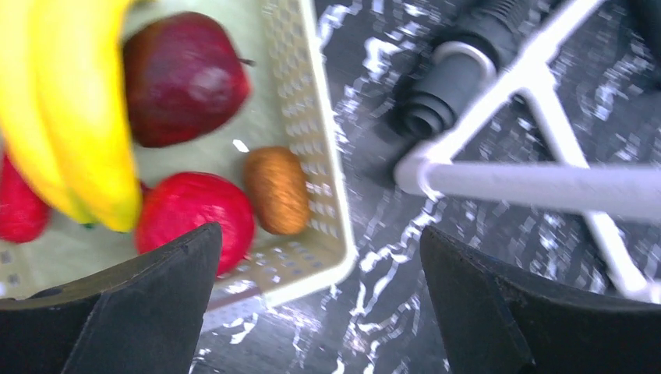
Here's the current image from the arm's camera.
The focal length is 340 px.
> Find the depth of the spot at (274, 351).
29.3cm
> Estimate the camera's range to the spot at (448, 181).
26.1cm
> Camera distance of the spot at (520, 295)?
7.3cm
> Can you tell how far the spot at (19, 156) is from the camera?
16.8cm
